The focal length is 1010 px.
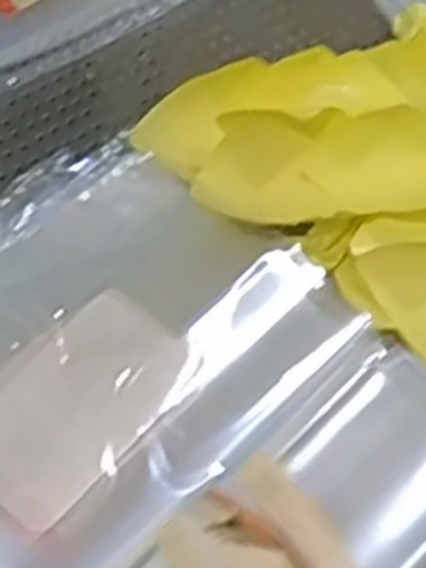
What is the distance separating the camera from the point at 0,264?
2.146 ft

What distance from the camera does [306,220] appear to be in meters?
0.676

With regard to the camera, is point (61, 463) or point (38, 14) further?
point (38, 14)

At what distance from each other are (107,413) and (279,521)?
154 mm

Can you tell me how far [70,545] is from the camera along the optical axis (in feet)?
1.813

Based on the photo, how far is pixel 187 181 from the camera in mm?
700

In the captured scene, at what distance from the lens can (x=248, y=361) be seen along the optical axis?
0.598 meters

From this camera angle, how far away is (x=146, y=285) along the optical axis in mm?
626

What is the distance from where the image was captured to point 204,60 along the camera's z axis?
766 millimetres

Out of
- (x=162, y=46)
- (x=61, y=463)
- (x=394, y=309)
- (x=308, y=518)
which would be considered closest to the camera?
(x=308, y=518)

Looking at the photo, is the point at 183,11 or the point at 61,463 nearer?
the point at 61,463

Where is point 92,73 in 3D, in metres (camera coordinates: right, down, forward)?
(-0.091, -0.159, 0.764)

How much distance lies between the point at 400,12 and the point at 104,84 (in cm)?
23.3

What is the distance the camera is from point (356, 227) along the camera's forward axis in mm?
660

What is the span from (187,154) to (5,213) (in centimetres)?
12.9

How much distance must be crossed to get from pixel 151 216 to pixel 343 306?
140 millimetres

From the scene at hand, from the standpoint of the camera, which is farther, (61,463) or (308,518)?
(61,463)

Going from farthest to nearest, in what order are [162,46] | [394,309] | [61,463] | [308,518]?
[162,46] > [394,309] > [61,463] > [308,518]

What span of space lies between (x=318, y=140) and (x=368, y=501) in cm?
23.8

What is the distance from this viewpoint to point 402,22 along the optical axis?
756 mm

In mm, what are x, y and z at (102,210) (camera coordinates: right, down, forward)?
(-73, -49, 679)

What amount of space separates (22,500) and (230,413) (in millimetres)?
122

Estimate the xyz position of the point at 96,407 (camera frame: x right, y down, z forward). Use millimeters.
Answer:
(-64, 68, 575)
